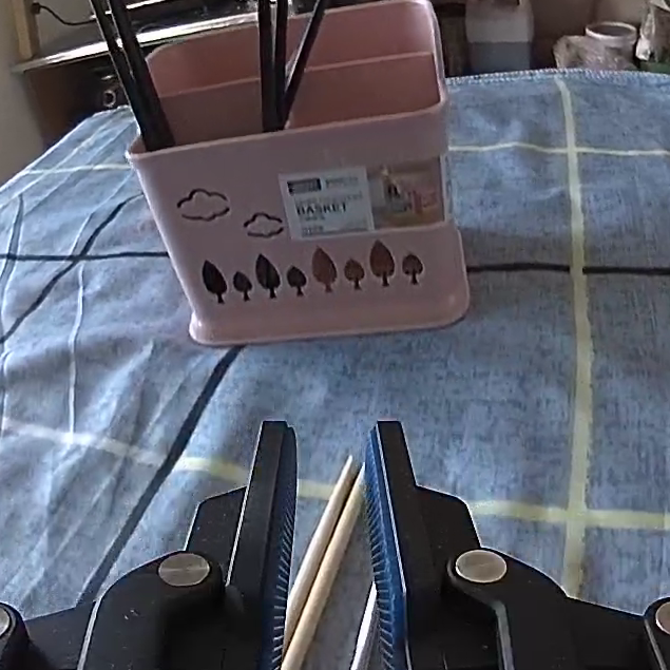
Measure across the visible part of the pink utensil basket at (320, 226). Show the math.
Physical size ≈ 13.7 cm
Edges: (145, 194), (446, 159)
Size in the image = sqrt((446 - 145)^2 + (194 - 159)^2) = 303 px
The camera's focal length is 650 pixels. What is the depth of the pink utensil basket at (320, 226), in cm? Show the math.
Depth = focal length * physical size / size in the image = 650 * 13.7 / 303 = 29.4 cm
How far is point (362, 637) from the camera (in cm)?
18.6
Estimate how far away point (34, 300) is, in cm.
40.4
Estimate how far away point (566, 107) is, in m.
0.499
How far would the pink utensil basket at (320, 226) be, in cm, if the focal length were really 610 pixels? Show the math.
Depth = focal length * physical size / size in the image = 610 * 13.7 / 303 = 27.6 cm
